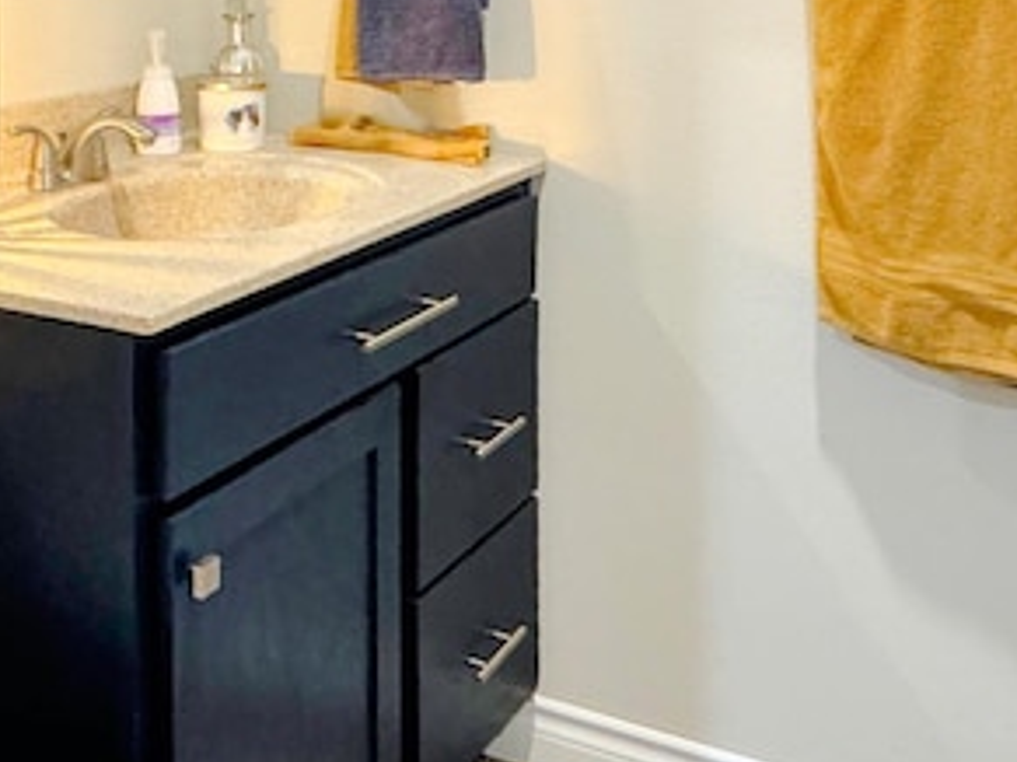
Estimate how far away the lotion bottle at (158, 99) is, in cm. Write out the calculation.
Endpoints: (150, 30), (162, 154)
Physical size ≈ 16.2 cm
Size in pixels = √((162 - 150)² + (154 - 30)²) = 125 px
Focal length ≈ 1580 px
Distance from the camera = focal length · physical size / size in pixels = 1580 · 16.2 / 125 = 204.8 cm
